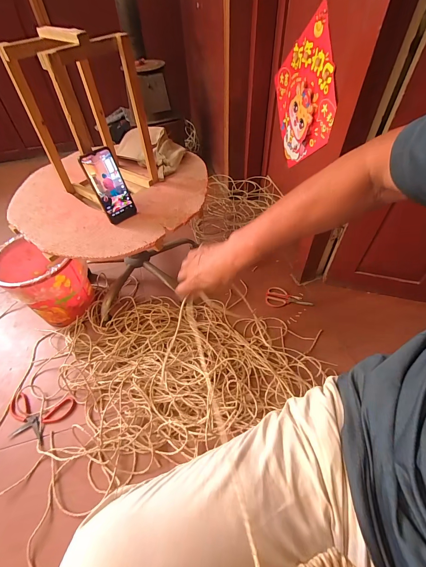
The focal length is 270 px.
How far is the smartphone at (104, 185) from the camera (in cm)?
63.8
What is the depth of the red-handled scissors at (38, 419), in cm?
74.8
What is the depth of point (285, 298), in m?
0.998
